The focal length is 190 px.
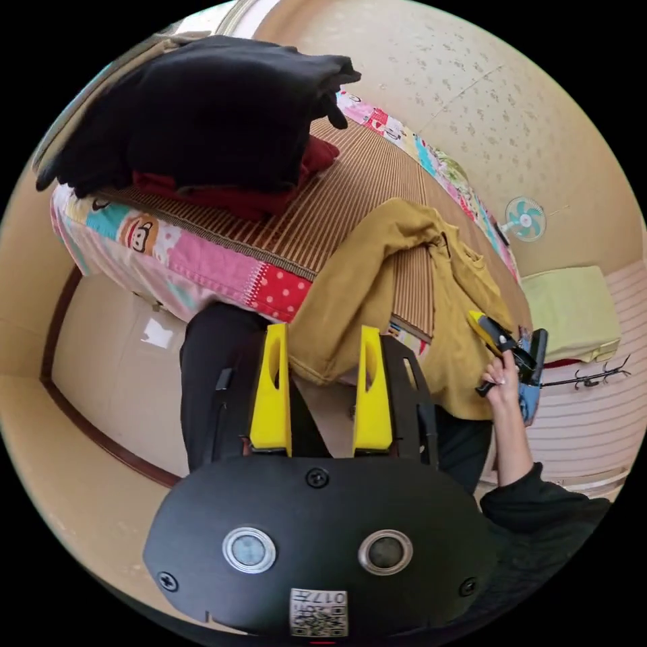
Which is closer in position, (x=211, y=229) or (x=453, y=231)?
(x=211, y=229)

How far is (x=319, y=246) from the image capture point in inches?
13.63

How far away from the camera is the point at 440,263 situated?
1.572 ft

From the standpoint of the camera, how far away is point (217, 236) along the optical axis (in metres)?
0.28

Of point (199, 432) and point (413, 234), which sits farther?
point (413, 234)

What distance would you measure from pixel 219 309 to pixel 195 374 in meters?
0.13

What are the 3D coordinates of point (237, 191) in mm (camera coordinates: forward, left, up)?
(242, 148, 228)

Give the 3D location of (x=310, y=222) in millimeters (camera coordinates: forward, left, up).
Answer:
(355, 36, 224)

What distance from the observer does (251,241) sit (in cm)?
29.8

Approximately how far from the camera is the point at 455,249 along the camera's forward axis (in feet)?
1.66

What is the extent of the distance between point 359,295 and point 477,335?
0.43 meters

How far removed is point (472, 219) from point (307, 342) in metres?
1.29

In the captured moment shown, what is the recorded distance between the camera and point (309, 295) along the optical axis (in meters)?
0.32

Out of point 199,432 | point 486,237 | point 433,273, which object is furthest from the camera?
point 486,237

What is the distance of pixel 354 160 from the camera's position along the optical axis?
1.638ft

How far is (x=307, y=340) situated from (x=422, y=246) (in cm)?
43.8

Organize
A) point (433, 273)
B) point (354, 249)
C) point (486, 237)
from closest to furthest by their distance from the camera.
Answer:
point (354, 249)
point (433, 273)
point (486, 237)

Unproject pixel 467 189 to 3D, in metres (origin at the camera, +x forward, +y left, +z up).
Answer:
(1.035, -1.140, 1.148)

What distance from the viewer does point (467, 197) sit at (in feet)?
3.30

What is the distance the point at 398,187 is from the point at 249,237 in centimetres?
59.0

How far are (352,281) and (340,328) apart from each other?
0.08 m

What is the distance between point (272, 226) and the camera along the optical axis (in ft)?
1.05

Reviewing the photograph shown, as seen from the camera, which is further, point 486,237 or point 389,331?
point 486,237
